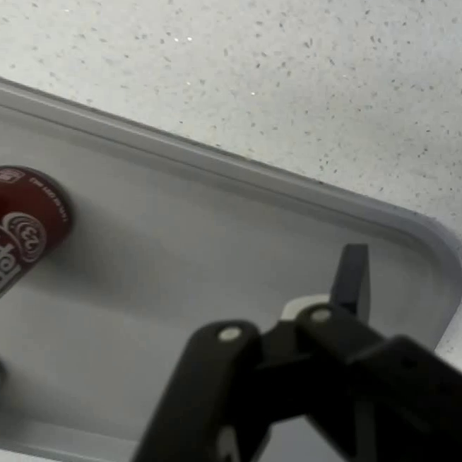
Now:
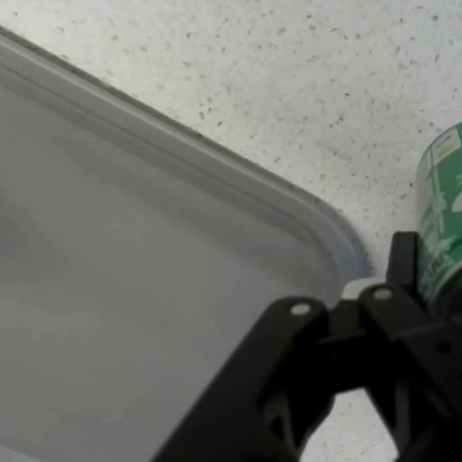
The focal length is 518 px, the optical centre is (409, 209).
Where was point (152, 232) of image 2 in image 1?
[294, 266]
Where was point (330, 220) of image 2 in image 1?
[428, 231]
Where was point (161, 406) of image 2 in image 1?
hidden
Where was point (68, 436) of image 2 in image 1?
hidden
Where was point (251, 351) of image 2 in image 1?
on the gripper
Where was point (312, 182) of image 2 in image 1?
[408, 205]
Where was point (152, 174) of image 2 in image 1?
[290, 223]
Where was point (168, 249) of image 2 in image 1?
[307, 276]
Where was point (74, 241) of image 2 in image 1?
[237, 284]
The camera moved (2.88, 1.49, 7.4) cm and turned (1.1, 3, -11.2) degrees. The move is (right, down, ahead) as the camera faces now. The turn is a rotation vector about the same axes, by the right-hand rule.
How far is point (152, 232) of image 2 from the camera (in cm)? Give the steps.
Match in image 1: (294, 266)
Lens distortion: small
Without the rotation = (294, 266) rotated by (-1.1, -3, 11.2) degrees = (255, 250)
Parallax in x = 255 - 152 = 103 px
Pixels from centre = 255 - 409 = -154 px
Depth = (focal length · move right - pixels from centre · move ahead) / parallax = (518 · 2.88 - (-154) · 7.4) / 103 = (1491.84 - (-1139.6)) / 103 = 2631.44 / 103 = 25.5 cm
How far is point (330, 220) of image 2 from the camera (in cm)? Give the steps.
Match in image 1: (428, 231)
Lens distortion: small
Without the rotation = (428, 231) rotated by (-1.1, -3, 11.2) degrees = (395, 242)
Parallax in x = 395 - 330 = 65 px
Pixels from centre = 395 - 409 = -14 px
Depth = (focal length · move right - pixels from centre · move ahead) / parallax = (518 · 2.88 - (-14) · 7.4) / 65 = (1491.84 - (-103.6)) / 65 = 1595.44 / 65 = 24.5 cm
